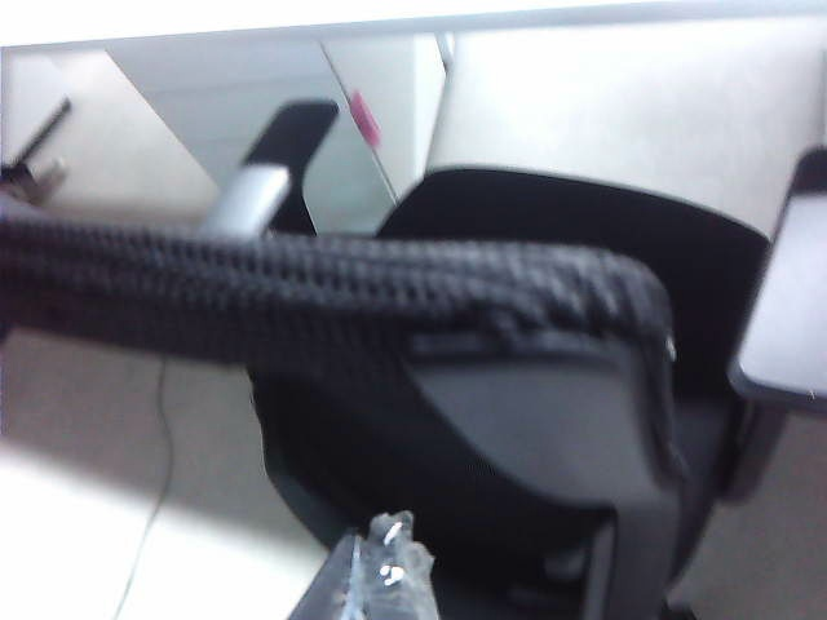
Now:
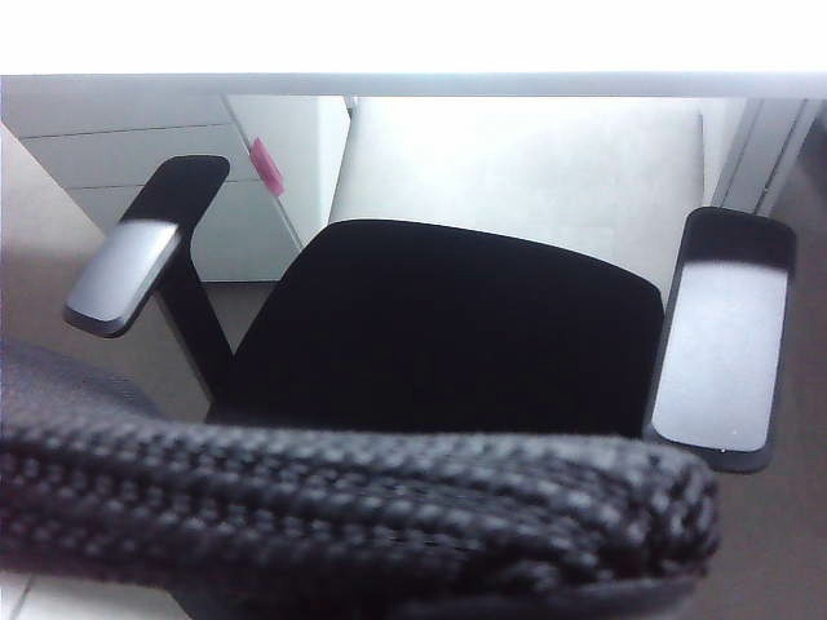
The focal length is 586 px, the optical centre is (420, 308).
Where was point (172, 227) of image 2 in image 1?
[286, 169]
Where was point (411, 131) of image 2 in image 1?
[507, 81]
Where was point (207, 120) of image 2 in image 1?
[311, 73]
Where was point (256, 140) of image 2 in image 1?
[355, 91]
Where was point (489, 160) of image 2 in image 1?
[587, 109]
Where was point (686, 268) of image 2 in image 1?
[791, 201]
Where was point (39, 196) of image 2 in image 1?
[160, 154]
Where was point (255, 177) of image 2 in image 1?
[354, 129]
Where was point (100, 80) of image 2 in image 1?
[222, 31]
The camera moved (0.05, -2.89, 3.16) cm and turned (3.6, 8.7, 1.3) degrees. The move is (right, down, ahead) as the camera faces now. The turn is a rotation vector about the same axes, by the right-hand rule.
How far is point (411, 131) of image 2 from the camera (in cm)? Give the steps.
Match in image 1: (507, 81)
Lens distortion: small
With the camera's turn undone = (507, 81) rotated by (-3.6, -8.7, -1.3) degrees = (412, 124)
Shift in y = 124 − 131 = -7 px, too small to triangulate
Estimated depth ≈ 161.0 cm
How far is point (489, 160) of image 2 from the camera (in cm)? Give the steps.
Match in image 1: (587, 109)
Lens distortion: small
With the camera's turn undone = (587, 109) rotated by (-3.6, -8.7, -1.3) degrees = (488, 152)
Shift in y = 152 − 160 = -8 px, too small to triangulate
Estimated depth ≈ 150.1 cm
